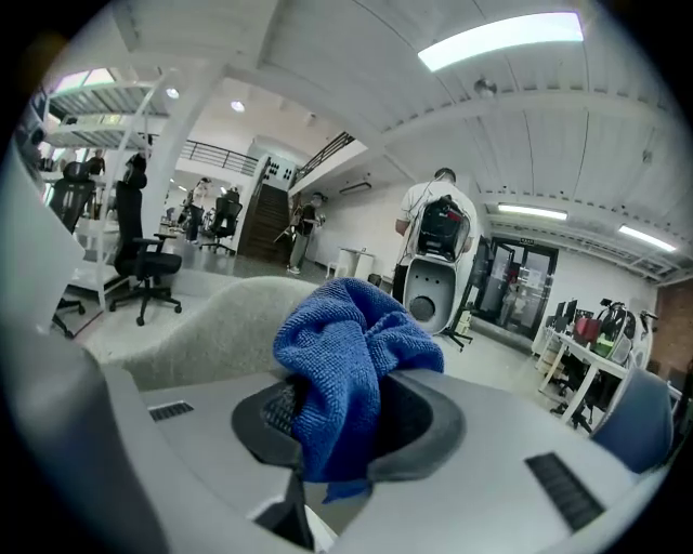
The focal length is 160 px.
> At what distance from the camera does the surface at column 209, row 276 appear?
1.593 metres.
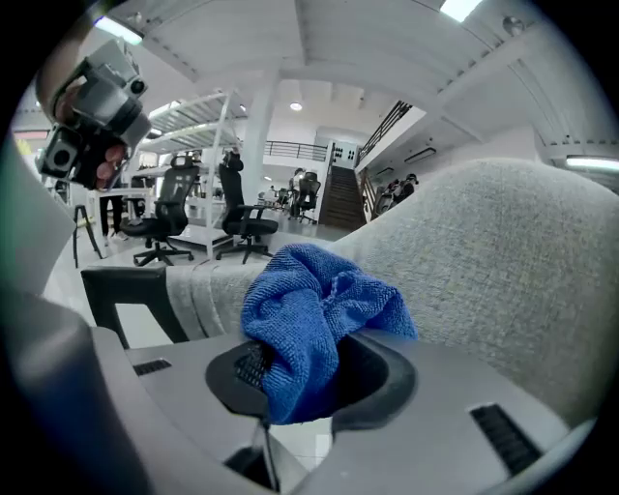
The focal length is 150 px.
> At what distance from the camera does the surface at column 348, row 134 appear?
7.387 metres.
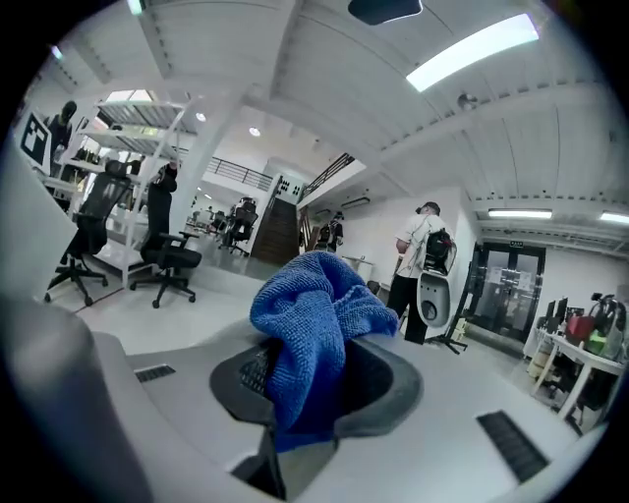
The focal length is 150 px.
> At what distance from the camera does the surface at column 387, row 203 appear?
3.789 metres.
